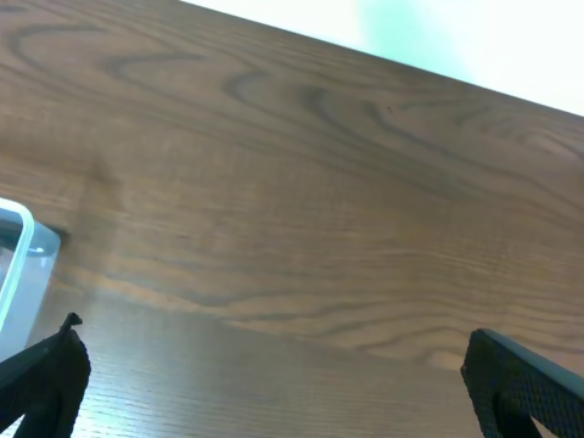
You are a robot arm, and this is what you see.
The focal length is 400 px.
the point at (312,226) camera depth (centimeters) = 44.2
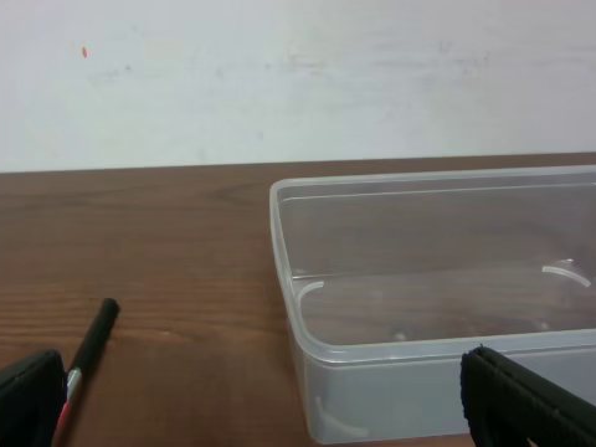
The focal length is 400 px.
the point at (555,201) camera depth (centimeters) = 37.4
